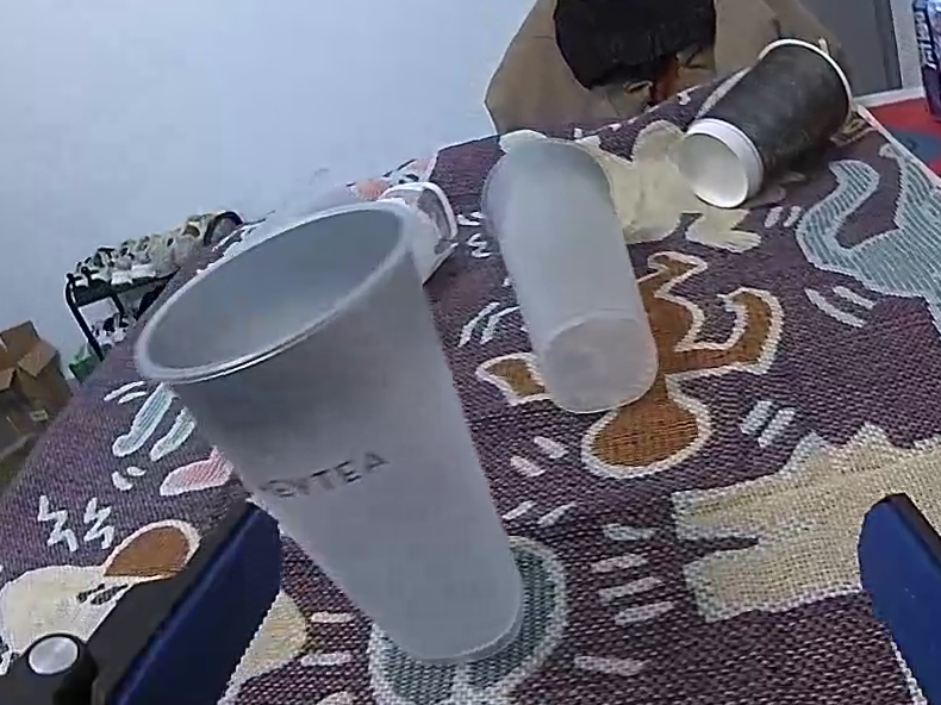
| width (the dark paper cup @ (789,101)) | 72mm. |
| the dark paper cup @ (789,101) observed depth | 498mm. |
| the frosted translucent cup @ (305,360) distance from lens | 161mm. |
